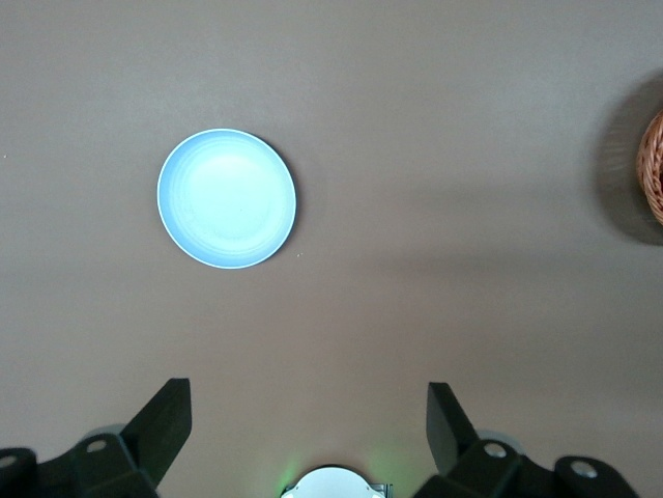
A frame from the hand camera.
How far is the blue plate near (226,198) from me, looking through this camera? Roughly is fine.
Roughly 59 cm.

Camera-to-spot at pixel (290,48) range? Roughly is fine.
Roughly 54 cm.

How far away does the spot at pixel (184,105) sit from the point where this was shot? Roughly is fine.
Roughly 56 cm.

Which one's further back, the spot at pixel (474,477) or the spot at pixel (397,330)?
The spot at pixel (397,330).

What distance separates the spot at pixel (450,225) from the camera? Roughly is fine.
Roughly 59 cm.

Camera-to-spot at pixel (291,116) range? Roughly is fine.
Roughly 56 cm.

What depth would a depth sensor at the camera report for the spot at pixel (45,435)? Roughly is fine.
Roughly 71 cm.

